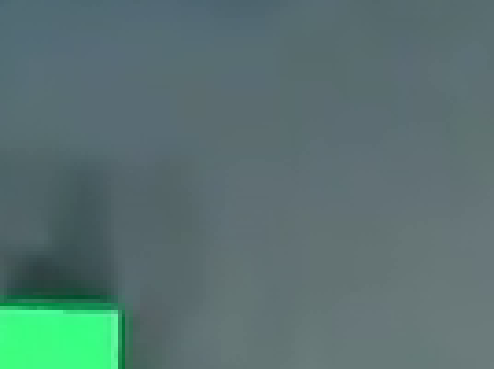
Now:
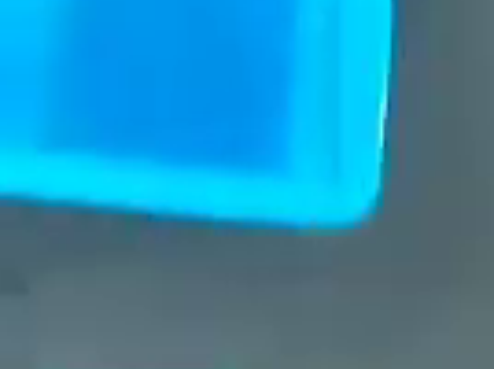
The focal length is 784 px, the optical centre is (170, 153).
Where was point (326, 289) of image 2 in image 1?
out of view
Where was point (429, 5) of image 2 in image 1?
out of view
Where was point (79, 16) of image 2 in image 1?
out of view
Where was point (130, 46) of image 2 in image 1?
out of view
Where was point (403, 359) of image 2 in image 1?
[422, 75]
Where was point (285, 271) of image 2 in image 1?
out of view
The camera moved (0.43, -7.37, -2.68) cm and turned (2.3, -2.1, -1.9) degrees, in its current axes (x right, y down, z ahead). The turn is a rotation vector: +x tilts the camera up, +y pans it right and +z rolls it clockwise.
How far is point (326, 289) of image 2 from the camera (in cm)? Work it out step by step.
Same point in image 1: out of view, so can't triangulate
Estimated depth: about 23.0 cm
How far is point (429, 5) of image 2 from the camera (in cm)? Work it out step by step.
Same point in image 1: out of view, so can't triangulate
Estimated depth: about 24.4 cm
